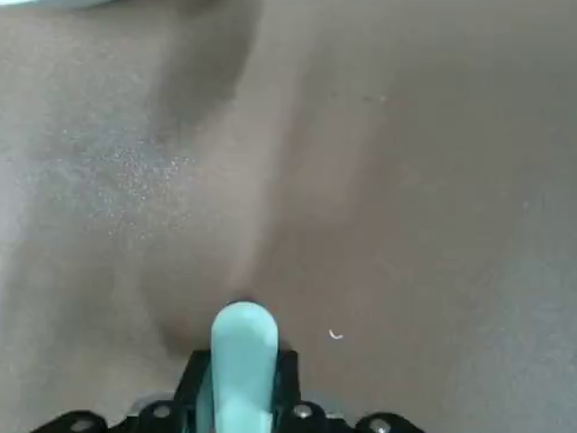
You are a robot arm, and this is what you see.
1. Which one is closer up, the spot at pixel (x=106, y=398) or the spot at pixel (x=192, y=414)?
the spot at pixel (x=192, y=414)
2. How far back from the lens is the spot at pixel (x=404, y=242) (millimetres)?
~149mm
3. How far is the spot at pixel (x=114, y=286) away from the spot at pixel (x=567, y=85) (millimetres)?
~156mm
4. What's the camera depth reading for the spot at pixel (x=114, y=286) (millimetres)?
~145mm
